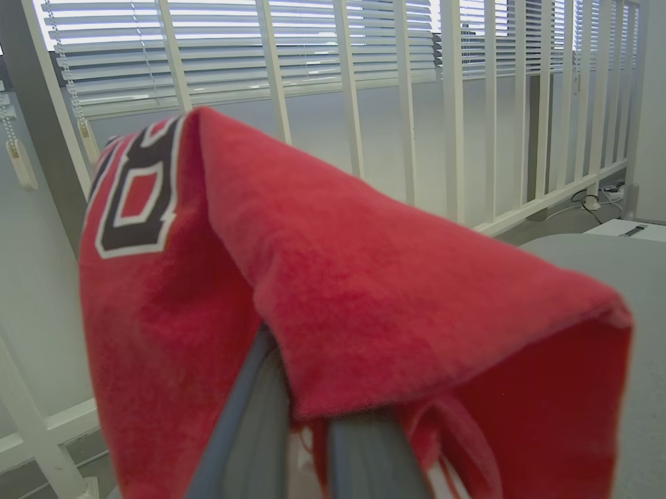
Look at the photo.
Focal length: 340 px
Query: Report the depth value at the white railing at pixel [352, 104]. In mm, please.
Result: Approximately 846 mm.
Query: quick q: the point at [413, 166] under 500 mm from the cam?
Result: no
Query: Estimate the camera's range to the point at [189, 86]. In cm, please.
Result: It's roughly 64.5 cm from the lens.
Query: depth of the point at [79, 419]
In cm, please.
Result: 61.7 cm.
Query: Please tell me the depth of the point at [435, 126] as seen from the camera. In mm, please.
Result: 1142 mm, roughly.
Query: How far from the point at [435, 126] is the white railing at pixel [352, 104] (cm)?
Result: That's roughly 41.3 cm.
